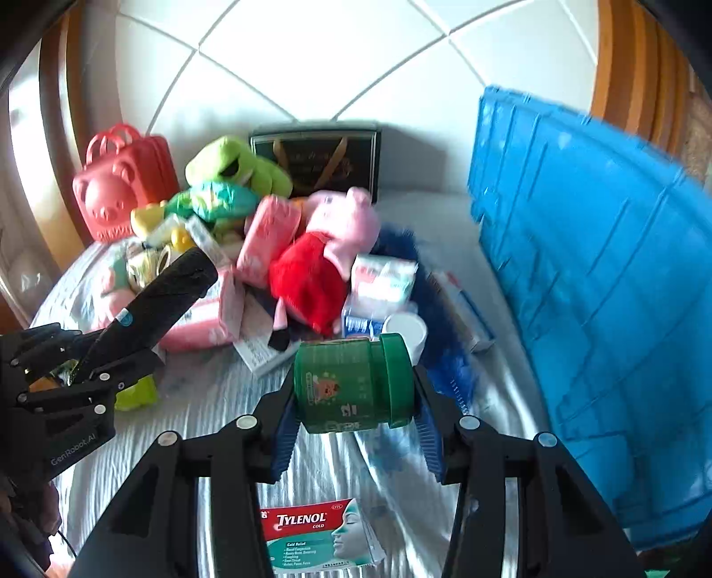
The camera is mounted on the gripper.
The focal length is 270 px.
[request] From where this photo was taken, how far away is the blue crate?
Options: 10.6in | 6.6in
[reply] 6.6in
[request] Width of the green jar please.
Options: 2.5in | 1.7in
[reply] 1.7in
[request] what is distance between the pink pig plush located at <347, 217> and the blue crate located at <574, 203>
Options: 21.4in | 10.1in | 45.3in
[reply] 10.1in
